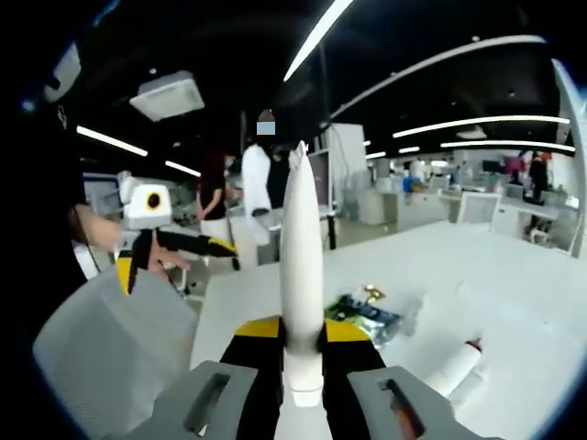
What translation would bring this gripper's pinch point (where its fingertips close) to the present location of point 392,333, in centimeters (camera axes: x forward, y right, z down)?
(14.2, 13.4, 11.8)

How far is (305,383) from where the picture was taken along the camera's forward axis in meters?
0.10

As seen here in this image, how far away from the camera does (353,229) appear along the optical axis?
3692 mm

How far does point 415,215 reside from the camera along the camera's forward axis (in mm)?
2515

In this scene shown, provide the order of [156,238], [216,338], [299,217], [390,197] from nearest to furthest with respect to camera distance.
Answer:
[299,217], [156,238], [216,338], [390,197]

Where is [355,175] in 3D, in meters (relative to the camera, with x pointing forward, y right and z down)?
(4.008, 1.086, -1.181)

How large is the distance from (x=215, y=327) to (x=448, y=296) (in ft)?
1.65

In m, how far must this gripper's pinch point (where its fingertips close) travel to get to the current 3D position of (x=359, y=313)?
0.25

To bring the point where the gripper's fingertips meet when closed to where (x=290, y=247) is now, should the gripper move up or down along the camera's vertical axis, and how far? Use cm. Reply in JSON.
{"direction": "up", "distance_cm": 4.7}

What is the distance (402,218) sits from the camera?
2.79 m

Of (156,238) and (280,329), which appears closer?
(280,329)

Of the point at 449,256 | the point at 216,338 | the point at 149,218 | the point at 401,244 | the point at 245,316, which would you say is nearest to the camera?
the point at 149,218

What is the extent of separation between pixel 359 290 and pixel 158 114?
342.2 centimetres

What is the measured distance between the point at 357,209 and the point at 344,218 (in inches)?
21.52

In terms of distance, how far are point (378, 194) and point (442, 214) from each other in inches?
61.03

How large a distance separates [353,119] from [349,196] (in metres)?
2.00

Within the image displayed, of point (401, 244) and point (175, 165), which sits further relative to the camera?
point (175, 165)

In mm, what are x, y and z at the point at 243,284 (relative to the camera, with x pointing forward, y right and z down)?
(516, -175, 155)

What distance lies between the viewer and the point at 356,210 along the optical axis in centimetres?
414.0

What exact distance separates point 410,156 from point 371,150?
105.2 centimetres

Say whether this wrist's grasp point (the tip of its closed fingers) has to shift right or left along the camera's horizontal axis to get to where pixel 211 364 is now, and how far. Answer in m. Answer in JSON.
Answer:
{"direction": "left", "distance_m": 0.047}

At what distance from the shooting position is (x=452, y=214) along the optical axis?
6.804 feet

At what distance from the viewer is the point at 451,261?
1.530 feet

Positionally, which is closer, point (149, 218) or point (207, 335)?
point (149, 218)

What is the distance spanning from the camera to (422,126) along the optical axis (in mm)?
3750

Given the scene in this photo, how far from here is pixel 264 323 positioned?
93mm

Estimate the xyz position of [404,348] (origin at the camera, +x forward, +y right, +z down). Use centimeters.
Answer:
(23.2, 15.5, 18.5)
